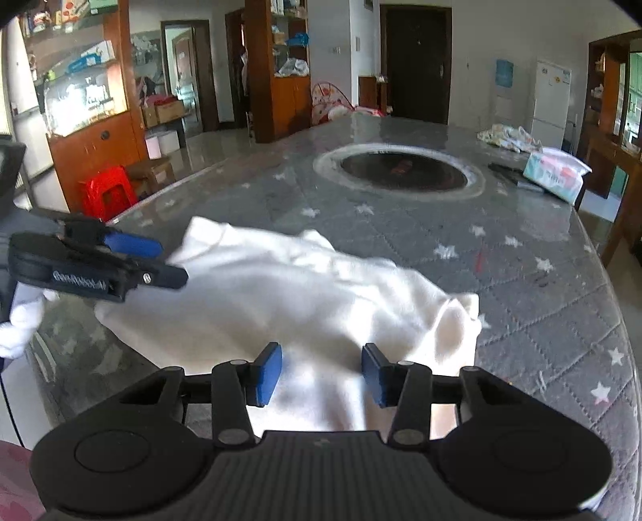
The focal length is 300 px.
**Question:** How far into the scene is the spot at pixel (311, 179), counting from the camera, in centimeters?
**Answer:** The spot at pixel (311, 179) sits about 44.8 cm away.

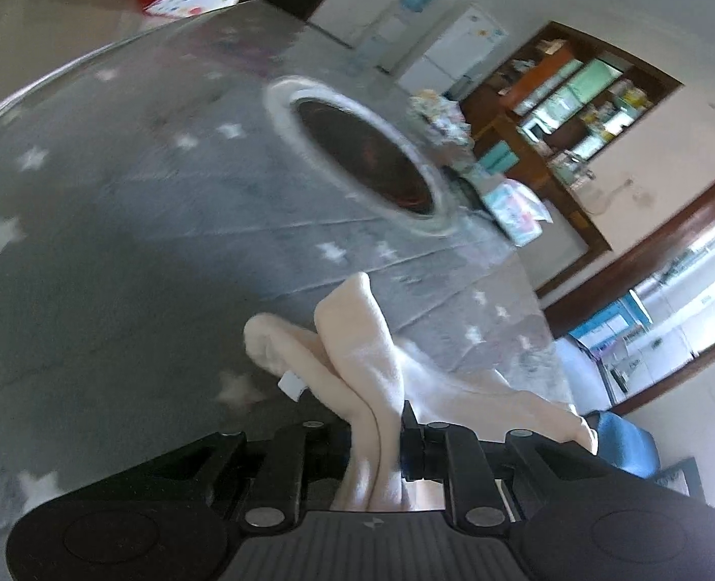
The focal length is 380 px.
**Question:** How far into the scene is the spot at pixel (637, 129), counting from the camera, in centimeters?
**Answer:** The spot at pixel (637, 129) sits about 192.2 cm away.

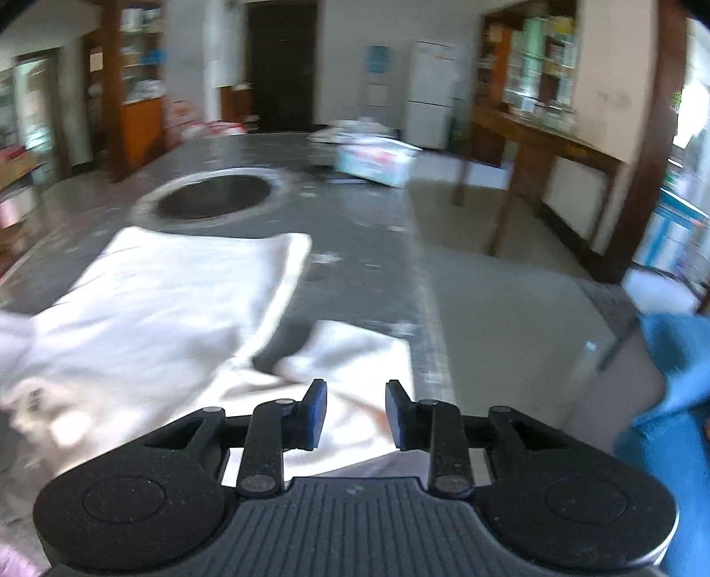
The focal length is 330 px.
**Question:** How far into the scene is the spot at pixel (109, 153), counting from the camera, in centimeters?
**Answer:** The spot at pixel (109, 153) sits about 241.0 cm away.

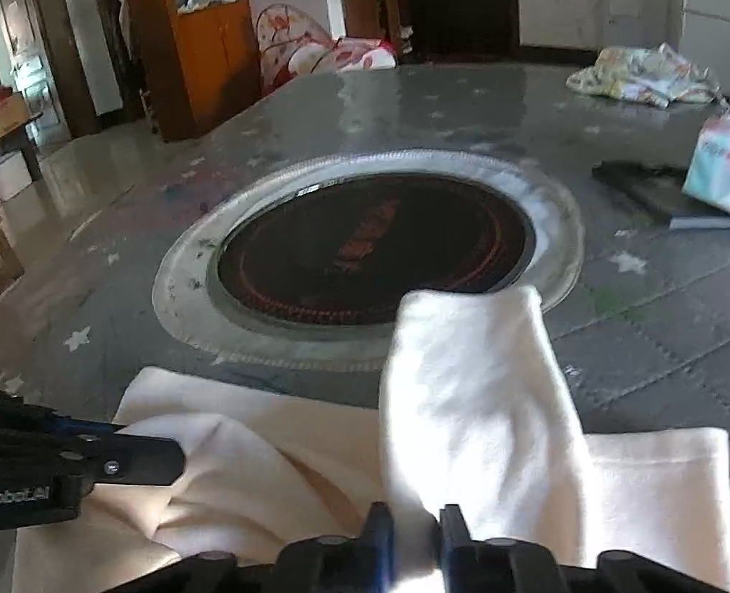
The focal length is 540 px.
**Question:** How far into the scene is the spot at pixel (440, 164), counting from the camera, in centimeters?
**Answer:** The spot at pixel (440, 164) sits about 48.0 cm away.

